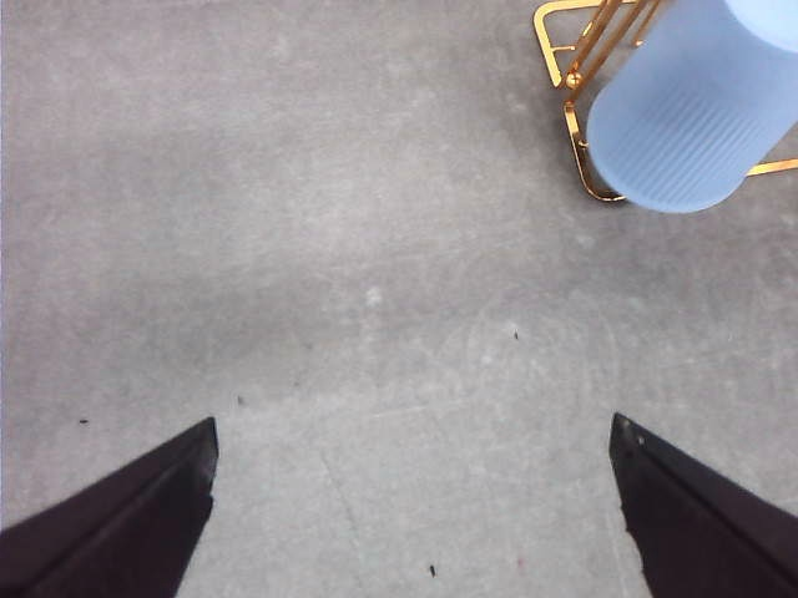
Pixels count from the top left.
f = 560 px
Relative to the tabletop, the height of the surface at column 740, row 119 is 115 millimeters.
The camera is 297 millimeters above the tabletop.
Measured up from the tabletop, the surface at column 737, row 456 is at 0 millimeters.
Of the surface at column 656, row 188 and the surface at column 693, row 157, the surface at column 656, row 188 is lower.
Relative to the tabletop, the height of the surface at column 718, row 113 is 114 millimeters.
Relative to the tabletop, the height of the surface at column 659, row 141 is 84 millimeters.
